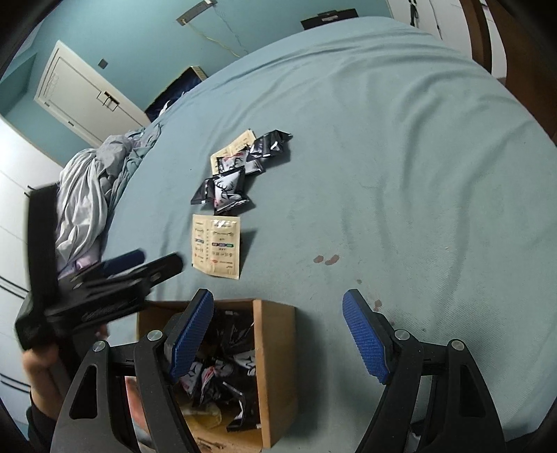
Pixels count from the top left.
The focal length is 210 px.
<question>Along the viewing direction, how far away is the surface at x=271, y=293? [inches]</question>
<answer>It's about 9.2 inches away.</answer>
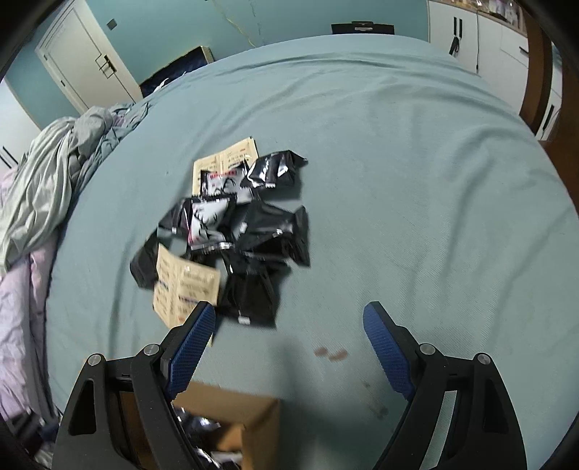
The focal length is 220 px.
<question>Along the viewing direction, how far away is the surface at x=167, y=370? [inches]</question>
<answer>It's about 2.5 inches away.</answer>
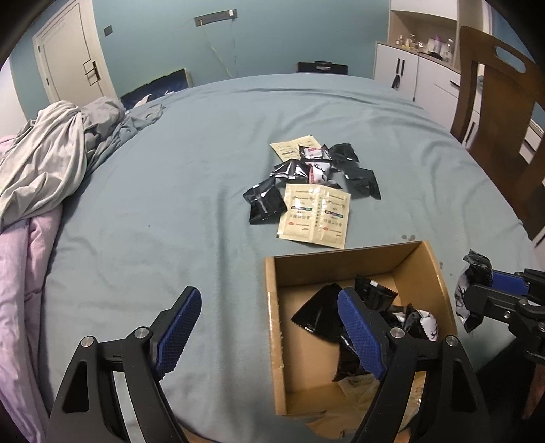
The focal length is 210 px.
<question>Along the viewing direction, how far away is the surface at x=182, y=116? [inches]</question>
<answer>It's about 21.9 inches away.</answer>
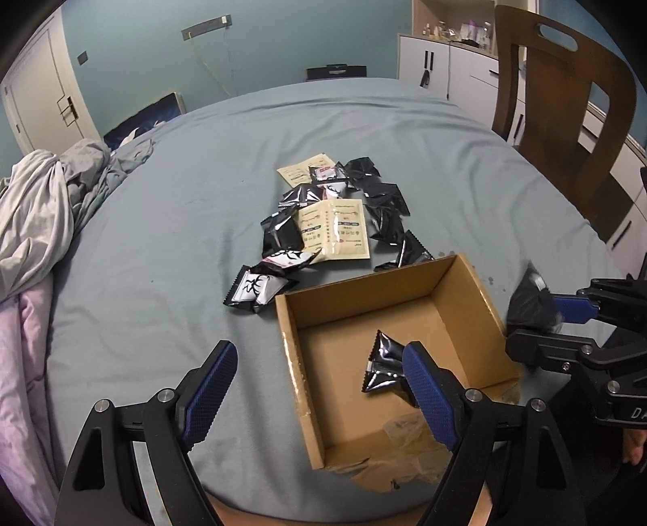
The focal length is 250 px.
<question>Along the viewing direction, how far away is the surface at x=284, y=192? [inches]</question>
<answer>It's about 14.5 inches away.</answer>
